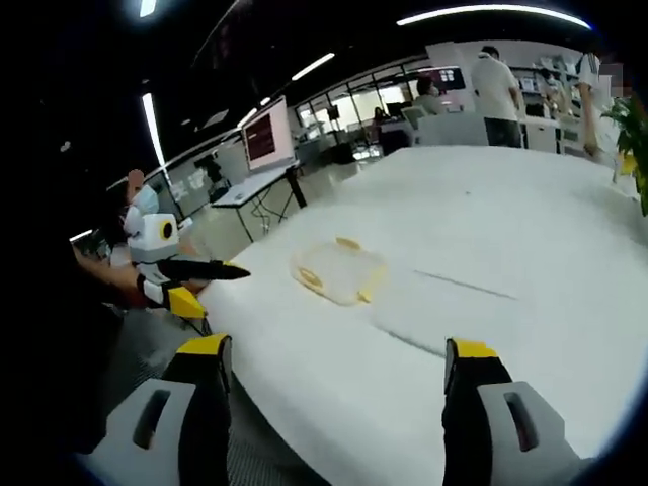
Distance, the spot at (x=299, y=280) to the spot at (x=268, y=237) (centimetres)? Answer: About 27.2 cm apart.
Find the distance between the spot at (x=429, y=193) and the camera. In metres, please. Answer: It's 0.503 m away.
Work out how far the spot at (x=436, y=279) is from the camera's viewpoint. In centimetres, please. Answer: I'd say 27.7 cm.
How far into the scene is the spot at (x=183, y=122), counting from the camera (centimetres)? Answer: It's roughly 327.7 cm from the lens.
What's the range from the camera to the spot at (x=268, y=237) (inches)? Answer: About 24.1 in.
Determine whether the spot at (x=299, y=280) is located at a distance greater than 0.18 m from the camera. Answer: Yes
